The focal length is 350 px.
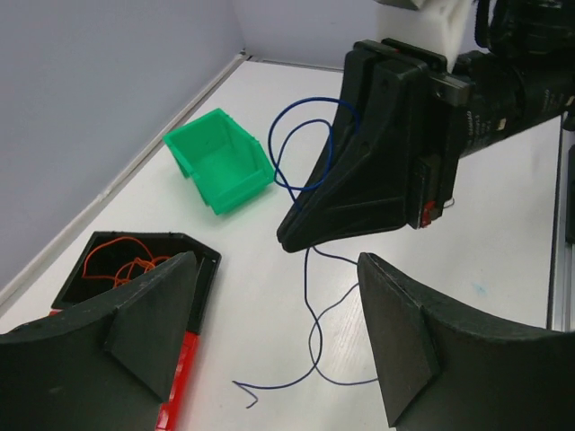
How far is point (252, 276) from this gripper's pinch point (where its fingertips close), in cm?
36.8

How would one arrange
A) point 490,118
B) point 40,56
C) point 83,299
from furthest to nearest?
point 40,56 → point 83,299 → point 490,118

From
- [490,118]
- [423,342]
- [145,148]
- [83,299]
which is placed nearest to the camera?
[423,342]

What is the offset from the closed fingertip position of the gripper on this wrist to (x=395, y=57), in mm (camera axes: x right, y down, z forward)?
(60, -99, 28)

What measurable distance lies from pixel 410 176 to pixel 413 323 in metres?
0.134

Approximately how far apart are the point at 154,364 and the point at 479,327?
0.090m

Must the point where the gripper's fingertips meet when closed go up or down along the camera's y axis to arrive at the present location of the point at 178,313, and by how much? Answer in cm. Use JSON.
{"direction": "down", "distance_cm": 1.8}

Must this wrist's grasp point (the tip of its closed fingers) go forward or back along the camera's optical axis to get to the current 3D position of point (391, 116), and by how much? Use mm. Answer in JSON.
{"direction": "forward", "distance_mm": 27}

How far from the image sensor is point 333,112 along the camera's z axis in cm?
71.2

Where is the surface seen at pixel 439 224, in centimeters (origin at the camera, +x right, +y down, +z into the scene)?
(22.1, 0.6, 51.7)

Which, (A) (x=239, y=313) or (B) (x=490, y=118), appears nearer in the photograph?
(B) (x=490, y=118)

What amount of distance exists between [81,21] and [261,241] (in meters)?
0.449

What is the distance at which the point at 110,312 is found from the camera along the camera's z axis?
0.084 metres

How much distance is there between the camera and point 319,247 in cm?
52.2

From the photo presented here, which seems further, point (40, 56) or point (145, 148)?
point (145, 148)

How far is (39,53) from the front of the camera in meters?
0.509

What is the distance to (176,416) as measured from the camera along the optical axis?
0.387 meters

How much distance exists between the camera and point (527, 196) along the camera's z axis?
528 mm

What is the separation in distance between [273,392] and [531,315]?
0.325 meters

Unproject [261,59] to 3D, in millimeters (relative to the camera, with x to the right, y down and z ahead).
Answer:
(-74, -424, 921)

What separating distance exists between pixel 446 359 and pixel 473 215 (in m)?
0.513

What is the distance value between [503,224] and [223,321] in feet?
1.377

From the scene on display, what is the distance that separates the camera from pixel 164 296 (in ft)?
0.374

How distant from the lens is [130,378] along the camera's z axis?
91mm

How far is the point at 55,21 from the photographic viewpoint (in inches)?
20.32

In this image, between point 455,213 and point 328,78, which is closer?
point 455,213

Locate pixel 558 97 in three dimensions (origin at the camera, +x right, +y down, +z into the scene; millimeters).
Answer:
(165, -76, 213)
